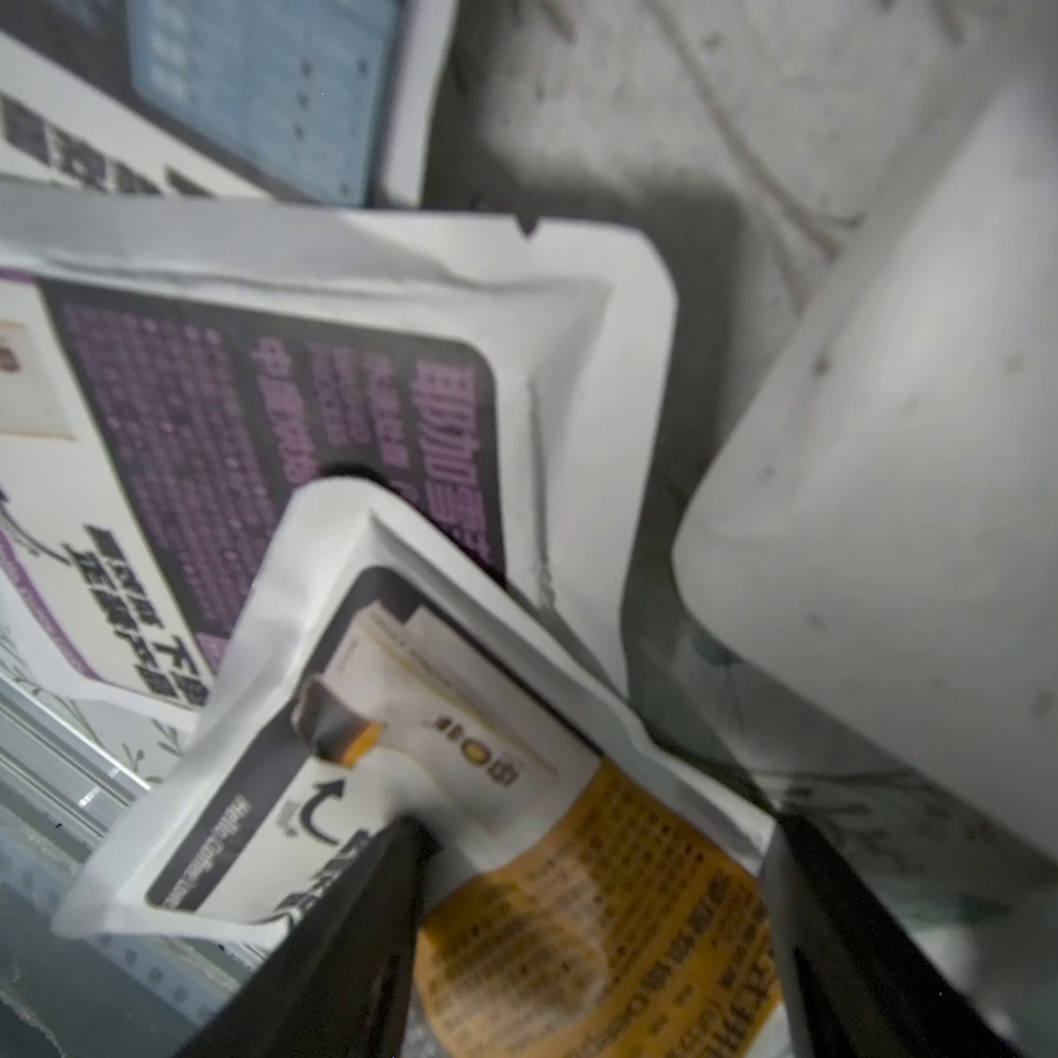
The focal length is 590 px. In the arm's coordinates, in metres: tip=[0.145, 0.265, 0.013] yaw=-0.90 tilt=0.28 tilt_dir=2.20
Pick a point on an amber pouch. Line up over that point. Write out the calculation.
Amber pouch: at (654, 915)
Where the gripper would land: (607, 857)
Error right in the image ≈ 0.010 m
Error up in the image ≈ -0.002 m
Image right, in the arm's axes = (cos(yaw), sin(yaw)) = (cos(-0.90), sin(-0.90)) = (0.622, -0.783)
Image up, in the arm's axes = (-sin(yaw), cos(yaw)) = (0.783, 0.622)
Move = error right * image right + error up * image up = 0.010 * (0.622, -0.783) + (-0.002) * (0.783, 0.622) = (0.005, -0.009) m
New position = tip + move = (0.145, 0.265) + (0.005, -0.009) = (0.150, 0.256) m
Distance to move = sqrt(0.005^2 + (-0.009)^2) = 0.010 m
Already lined up (within 0.02 m)? 0.010 < 0.02, so yes
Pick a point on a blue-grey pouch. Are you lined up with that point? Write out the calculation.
Blue-grey pouch: at (259, 83)
Where the gripper would land: (607, 857)
Error right in the image ≈ -0.033 m
Error up in the image ≈ 0.097 m
Image right, in the arm's axes = (cos(yaw), sin(yaw)) = (cos(-0.90), sin(-0.90)) = (0.622, -0.783)
Image up, in the arm's axes = (-sin(yaw), cos(yaw)) = (0.783, 0.622)
Move = error right * image right + error up * image up = -0.033 * (0.622, -0.783) + 0.097 * (0.783, 0.622) = (0.055, 0.086) m
New position = tip + move = (0.145, 0.265) + (0.055, 0.086) = (0.200, 0.351) m
Distance to move = sqrt(0.055^2 + 0.086^2) = 0.102 m
Lined up (within 0.02 m)? 0.102 >= 0.02, so no
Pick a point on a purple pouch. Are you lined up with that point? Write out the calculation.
Purple pouch: at (242, 412)
Where the gripper would land: (607, 857)
Error right in the image ≈ -0.046 m
Error up in the image ≈ 0.066 m
Image right, in the arm's axes = (cos(yaw), sin(yaw)) = (cos(-0.90), sin(-0.90)) = (0.622, -0.783)
Image up, in the arm's axes = (-sin(yaw), cos(yaw)) = (0.783, 0.622)
Move = error right * image right + error up * image up = -0.046 * (0.622, -0.783) + 0.066 * (0.783, 0.622) = (0.023, 0.077) m
New position = tip + move = (0.145, 0.265) + (0.023, 0.077) = (0.168, 0.342) m
Distance to move = sqrt(0.023^2 + 0.077^2) = 0.080 m
Lined up (within 0.02 m)? 0.080 >= 0.02, so no
